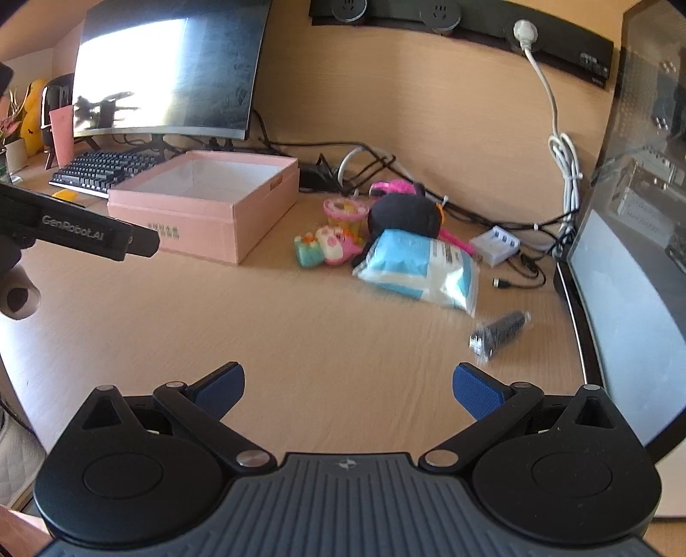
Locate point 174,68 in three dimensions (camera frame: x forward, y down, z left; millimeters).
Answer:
(424, -415, 325)

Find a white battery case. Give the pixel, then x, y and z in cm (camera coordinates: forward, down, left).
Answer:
[497, 244], at (41.3, -6.5, -20.8)

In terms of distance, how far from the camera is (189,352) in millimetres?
224

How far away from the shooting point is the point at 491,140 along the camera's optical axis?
415 millimetres

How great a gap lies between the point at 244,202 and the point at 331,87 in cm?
32.2

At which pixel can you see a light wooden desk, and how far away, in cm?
[300, 334], 25.7 cm

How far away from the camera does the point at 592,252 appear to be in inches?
11.77

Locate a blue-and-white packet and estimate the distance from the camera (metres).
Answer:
(411, 262), 0.290 metres

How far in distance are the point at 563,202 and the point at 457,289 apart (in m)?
0.29

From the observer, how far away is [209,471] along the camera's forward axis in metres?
0.05

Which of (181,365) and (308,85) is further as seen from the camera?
(308,85)

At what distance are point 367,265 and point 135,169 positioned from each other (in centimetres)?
46.8

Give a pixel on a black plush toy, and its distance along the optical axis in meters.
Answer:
(407,214), 0.352 meters

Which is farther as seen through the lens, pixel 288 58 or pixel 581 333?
pixel 288 58

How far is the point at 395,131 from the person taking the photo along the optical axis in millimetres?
473

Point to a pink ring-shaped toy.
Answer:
(389, 189)

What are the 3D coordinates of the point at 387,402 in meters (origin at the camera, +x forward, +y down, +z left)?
(0.215, 0.079, -0.027)

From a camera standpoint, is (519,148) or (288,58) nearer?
(519,148)

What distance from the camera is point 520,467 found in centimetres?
4.9

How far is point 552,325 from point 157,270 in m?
0.44

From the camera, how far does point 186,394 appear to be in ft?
0.28

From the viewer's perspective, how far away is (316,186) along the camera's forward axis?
1.658 feet
